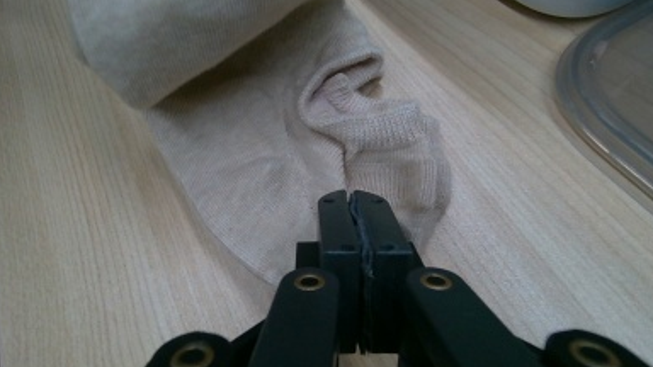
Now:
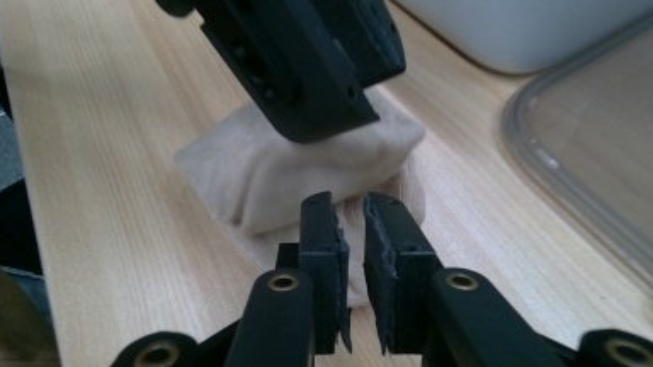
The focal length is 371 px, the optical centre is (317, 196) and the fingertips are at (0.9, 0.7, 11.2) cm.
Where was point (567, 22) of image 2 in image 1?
out of view
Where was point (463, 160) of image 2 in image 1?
[504, 128]
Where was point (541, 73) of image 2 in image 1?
[609, 15]
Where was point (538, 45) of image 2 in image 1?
out of view
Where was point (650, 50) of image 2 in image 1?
out of view
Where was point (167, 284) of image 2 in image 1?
[131, 282]
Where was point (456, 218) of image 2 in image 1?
[495, 202]
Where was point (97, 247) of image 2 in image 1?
[53, 236]
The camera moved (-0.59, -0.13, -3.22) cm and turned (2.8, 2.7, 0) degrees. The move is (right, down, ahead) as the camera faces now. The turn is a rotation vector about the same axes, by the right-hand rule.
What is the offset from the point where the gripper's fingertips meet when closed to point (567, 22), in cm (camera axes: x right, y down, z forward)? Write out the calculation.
In image 1: out of view, so can't triangulate
Depth ≈ 15.6 cm
Right of the camera = (x − centre x) × depth / focal length = (567 − 317) × 15.6 / 371 = 10.5 cm
Down from the camera = (y − centre y) × depth / focal length = (22 − 196) × 15.6 / 371 = -7.3 cm
From the fingertips = (right, down, depth) − fingertips = (10.5, -7.3, 15.6) − (0.9, 0.7, 11.2) = (9.6, -8.0, 4.4) cm
Between the fingers? no
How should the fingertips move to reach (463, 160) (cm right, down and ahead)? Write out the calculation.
In image 1: (504, 128)
Lens distortion: small
With the camera's turn undone = (504, 128) rotated by (-2.8, -2.7, 0) degrees = (481, 148)
Parallax in x = 481 − 463 = 18 px
Pixels from centre = 481 − 317 = 164 px
Depth = (focal length × move right − pixels from centre × move ahead) / parallax = (371 × (-0.59) − 164 × (-3.22)) / 18 = (-218.89 − (-528.08)) / 18 = 309.19 / 18 = 17.2 cm
Right of the camera = (x − centre x) × depth / focal length = (463 − 317) × 17.2 / 371 = 6.8 cm
Down from the camera = (y − centre y) × depth / focal length = (160 − 196) × 17.2 / 371 = -1.7 cm
From the fingertips = (right, down, depth) − fingertips = (6.8, -1.7, 17.2) − (0.9, 0.7, 11.2) = (5.9, -2.4, 6.0) cm
Between the fingers? no
